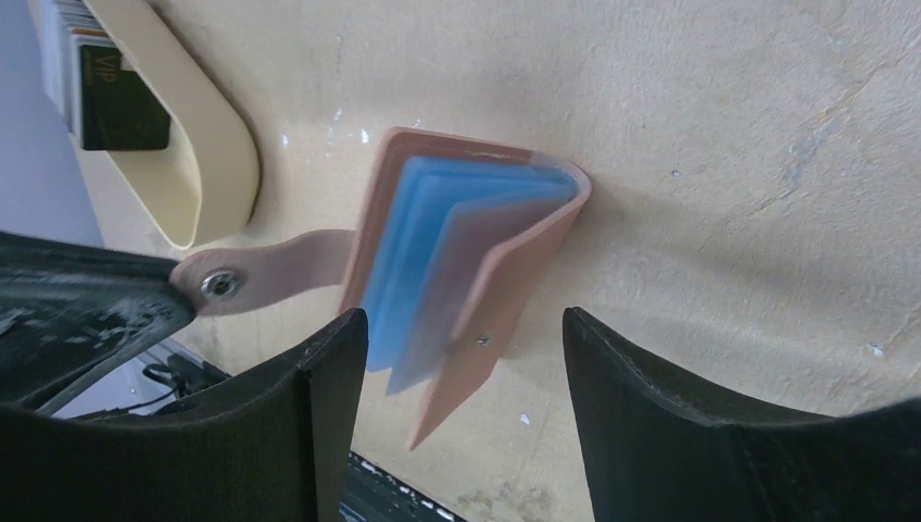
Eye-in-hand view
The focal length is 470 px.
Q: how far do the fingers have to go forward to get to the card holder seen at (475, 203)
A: About 2.4cm.
